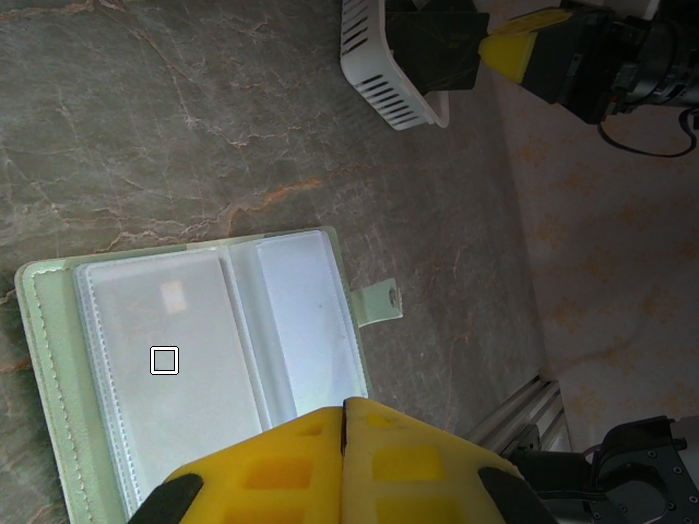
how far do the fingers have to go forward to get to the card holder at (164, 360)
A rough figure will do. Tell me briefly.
Something like 44 mm.
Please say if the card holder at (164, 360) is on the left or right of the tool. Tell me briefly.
Left, that's it.
